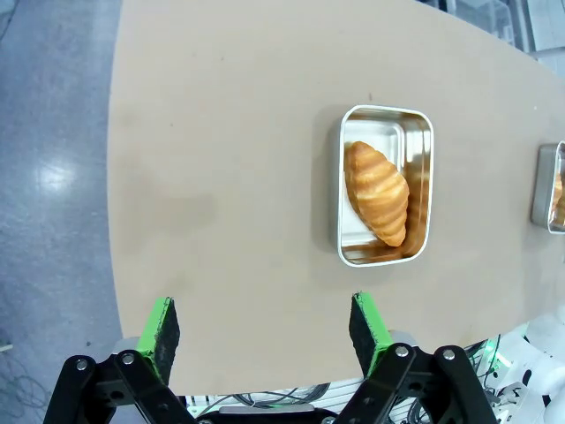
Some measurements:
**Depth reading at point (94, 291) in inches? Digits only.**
48.1

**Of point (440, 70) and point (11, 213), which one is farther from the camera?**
point (11, 213)

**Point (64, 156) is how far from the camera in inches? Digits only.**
43.4

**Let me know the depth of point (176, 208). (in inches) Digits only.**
14.4

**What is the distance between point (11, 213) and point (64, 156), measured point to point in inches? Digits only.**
15.3

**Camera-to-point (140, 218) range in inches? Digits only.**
14.2

